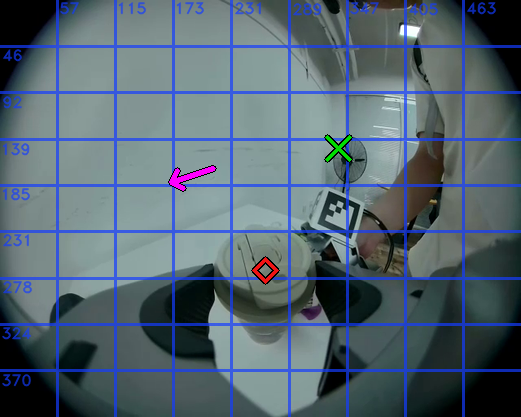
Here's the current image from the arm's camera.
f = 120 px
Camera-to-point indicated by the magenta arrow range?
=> 0.421m
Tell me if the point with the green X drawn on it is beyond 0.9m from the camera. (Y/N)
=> Y
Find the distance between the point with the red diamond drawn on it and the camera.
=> 0.091m
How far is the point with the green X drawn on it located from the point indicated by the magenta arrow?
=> 2.251m
